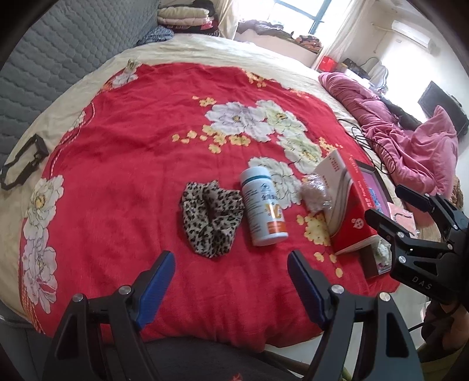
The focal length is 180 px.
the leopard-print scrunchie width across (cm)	7.5
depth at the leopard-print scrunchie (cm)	22.9
